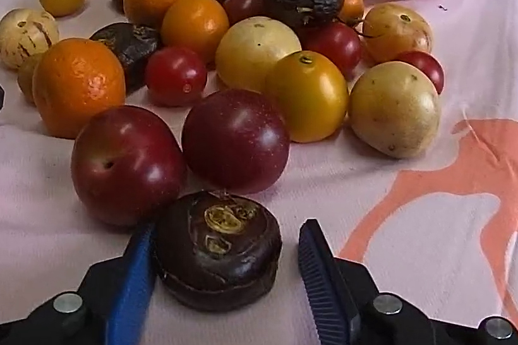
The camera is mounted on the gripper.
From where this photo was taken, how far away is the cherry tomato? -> The cherry tomato sits about 17.5 centimetres away.
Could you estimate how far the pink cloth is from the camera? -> Close to 10.3 centimetres.
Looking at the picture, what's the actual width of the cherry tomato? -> About 3.0 centimetres across.
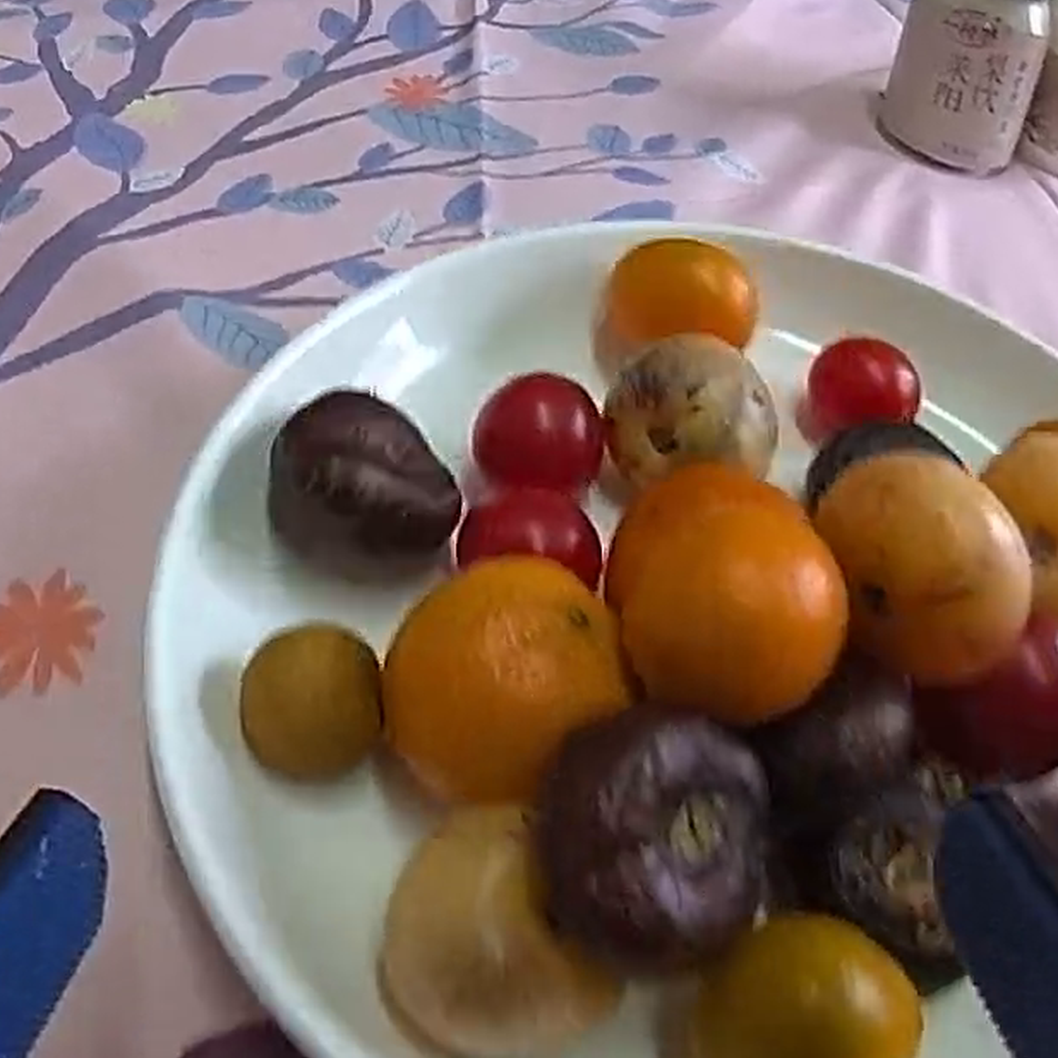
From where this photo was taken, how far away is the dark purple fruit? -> The dark purple fruit sits about 21.0 centimetres away.
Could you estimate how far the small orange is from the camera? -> Close to 26.7 centimetres.
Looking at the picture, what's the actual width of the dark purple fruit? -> About 4.1 centimetres across.
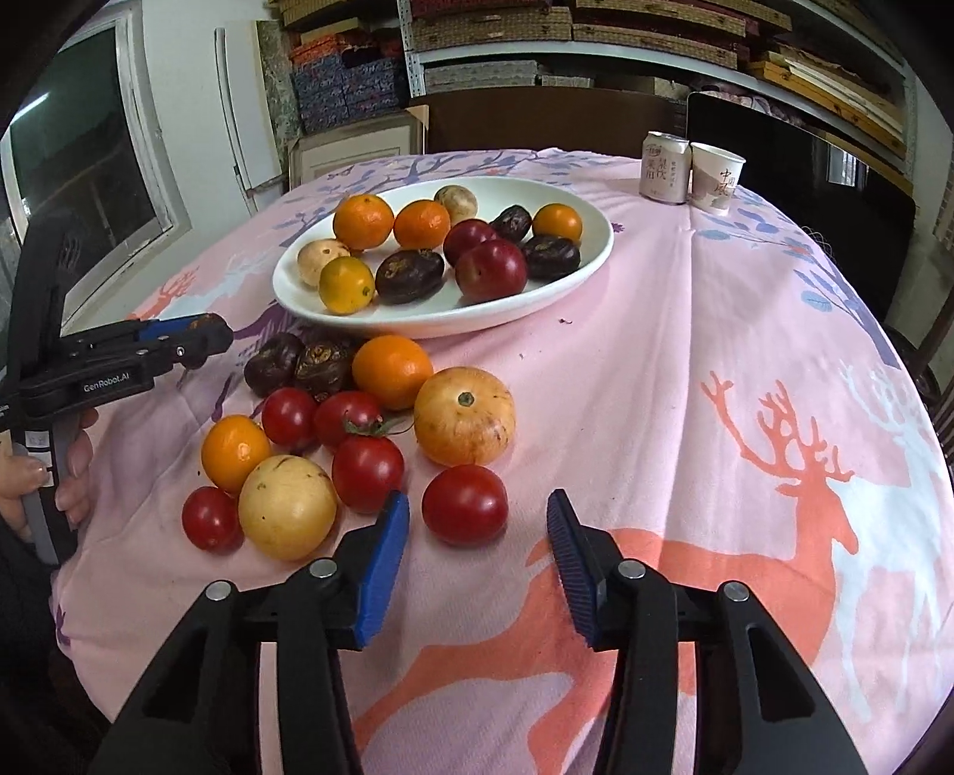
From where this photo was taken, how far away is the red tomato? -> The red tomato sits about 11.9 centimetres away.
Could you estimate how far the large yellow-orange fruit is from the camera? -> Close to 14.0 centimetres.
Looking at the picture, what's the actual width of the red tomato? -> About 3.0 centimetres across.
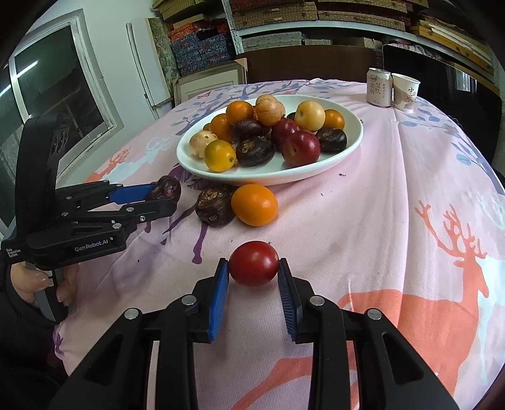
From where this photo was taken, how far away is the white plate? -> The white plate sits about 16.0 centimetres away.
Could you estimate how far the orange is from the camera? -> Close to 15.5 centimetres.
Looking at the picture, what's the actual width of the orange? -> About 4.0 centimetres across.
